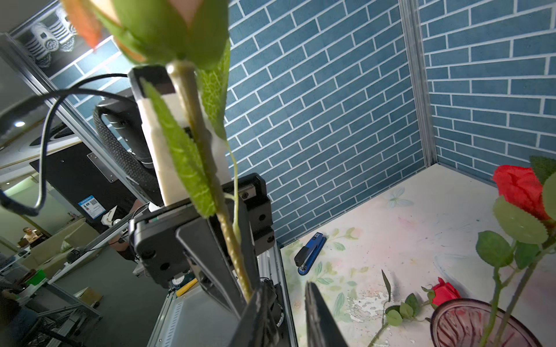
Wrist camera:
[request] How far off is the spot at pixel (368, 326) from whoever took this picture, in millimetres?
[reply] roughly 475 millimetres
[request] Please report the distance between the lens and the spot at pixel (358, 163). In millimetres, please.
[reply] roughly 790 millimetres
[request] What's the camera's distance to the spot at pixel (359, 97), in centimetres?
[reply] roughly 68.9 centimetres
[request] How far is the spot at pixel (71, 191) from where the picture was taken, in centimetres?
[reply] roughly 63.7 centimetres
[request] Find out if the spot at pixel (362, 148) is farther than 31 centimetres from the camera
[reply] yes
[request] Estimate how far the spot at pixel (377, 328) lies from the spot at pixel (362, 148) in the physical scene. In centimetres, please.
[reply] roughly 54.8 centimetres
